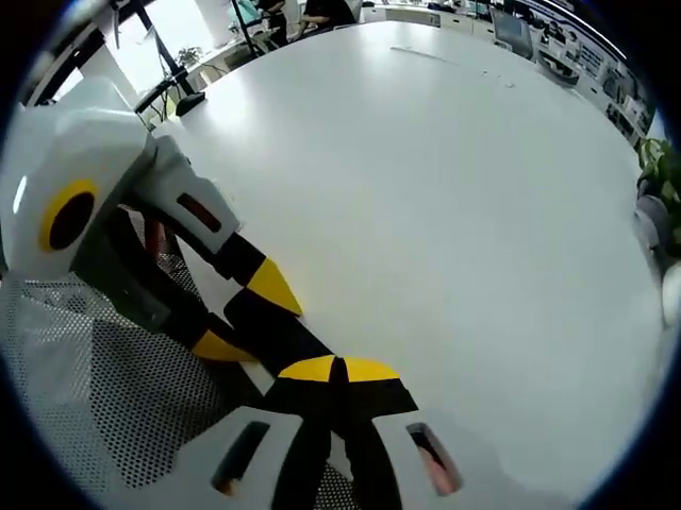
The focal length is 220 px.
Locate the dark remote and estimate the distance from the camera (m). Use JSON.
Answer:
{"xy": [279, 332], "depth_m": 0.136}

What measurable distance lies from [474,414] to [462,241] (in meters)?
0.13

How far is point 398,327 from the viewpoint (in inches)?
5.57

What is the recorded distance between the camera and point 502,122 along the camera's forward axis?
0.21m

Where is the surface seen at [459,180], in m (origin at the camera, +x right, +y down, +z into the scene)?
(0.114, -0.071, 0.182)

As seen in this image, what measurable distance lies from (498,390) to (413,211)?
0.517 ft

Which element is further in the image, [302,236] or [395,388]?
[302,236]

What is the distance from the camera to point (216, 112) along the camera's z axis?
338mm

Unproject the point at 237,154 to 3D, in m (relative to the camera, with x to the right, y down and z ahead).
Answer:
(-0.130, -0.131, 0.249)

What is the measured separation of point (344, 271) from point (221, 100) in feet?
1.62

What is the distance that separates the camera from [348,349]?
0.14 meters

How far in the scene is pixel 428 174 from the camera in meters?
0.19

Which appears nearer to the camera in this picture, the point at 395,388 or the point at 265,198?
the point at 395,388

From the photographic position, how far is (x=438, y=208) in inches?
6.80

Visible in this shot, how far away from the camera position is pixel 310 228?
18.4 cm

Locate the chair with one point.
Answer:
(96,393)

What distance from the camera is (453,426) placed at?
104 mm

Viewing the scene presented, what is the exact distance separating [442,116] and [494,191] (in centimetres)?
13.0

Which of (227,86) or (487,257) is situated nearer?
(487,257)
